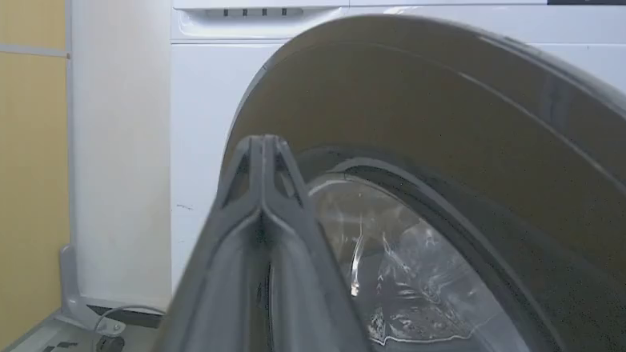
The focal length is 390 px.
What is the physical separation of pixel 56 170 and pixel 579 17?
43.58 inches

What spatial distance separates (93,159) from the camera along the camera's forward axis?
1.020 m

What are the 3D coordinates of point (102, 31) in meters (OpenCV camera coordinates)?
(-0.559, -0.380, 0.941)

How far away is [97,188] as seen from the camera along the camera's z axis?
40.81 inches

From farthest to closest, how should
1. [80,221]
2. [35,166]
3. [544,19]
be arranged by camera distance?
1. [80,221]
2. [35,166]
3. [544,19]

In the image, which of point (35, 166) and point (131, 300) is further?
point (131, 300)

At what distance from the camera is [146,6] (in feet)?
3.028

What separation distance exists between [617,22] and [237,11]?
0.395 metres

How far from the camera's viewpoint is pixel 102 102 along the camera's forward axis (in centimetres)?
98.3

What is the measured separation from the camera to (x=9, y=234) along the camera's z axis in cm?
84.1

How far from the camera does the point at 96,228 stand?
3.489 ft

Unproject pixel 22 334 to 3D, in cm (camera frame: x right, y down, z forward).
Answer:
(-70.9, 39.3, 91.8)

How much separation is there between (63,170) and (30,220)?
15.1cm

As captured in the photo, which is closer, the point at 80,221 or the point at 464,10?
the point at 464,10

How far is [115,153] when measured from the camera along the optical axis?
39.84 inches

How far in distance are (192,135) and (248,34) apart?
5.25 inches

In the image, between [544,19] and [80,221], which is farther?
[80,221]

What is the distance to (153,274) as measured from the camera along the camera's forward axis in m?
1.083

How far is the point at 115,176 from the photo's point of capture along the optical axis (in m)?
1.027

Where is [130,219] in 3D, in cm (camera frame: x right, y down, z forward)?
(-50.5, 12.3, 105.2)

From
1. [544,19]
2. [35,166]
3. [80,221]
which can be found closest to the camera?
[544,19]

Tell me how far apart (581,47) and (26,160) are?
1061 millimetres

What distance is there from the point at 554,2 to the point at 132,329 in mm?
1191
